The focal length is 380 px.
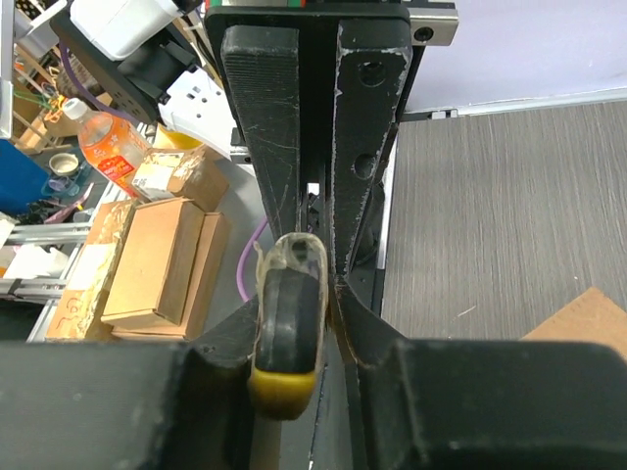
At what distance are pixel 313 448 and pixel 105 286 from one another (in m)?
0.362

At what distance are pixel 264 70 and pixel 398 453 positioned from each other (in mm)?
104

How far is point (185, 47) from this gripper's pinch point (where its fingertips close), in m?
0.364

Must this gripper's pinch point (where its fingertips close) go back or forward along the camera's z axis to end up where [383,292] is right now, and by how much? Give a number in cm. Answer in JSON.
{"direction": "forward", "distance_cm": 34.4}

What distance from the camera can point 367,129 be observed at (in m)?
0.123

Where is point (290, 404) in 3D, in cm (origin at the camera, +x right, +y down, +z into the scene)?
(-0.4, 3.0, 6.7)

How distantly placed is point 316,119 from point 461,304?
0.385m

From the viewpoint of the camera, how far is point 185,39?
1.327 ft

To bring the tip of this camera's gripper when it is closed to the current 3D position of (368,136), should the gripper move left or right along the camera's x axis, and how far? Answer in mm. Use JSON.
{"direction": "right", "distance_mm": 20}

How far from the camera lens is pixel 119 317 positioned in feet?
1.635

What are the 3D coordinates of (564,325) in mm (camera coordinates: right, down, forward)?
(207, 76, 315)

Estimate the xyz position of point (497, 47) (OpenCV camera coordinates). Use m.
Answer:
(0.269, -0.276, 0.560)

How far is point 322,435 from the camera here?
0.427 m

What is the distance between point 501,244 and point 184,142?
1.704 ft

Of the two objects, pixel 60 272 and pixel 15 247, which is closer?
pixel 60 272

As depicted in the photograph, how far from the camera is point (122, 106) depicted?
1.376 feet

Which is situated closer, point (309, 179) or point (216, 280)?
point (309, 179)

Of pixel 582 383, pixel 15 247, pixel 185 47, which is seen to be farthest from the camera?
pixel 15 247

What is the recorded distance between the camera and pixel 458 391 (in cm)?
3.1

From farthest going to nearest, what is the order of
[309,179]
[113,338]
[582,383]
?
[113,338] → [309,179] → [582,383]

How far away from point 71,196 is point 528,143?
213.1 centimetres

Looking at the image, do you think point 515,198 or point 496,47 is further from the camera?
point 496,47

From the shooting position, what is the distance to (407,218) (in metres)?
0.535

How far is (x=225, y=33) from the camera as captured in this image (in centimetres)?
10.9

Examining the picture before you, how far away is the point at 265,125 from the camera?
0.406ft

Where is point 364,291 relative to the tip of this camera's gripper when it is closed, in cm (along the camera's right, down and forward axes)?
(6.7, 5.5, 34.6)

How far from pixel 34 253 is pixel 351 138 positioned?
0.804 m
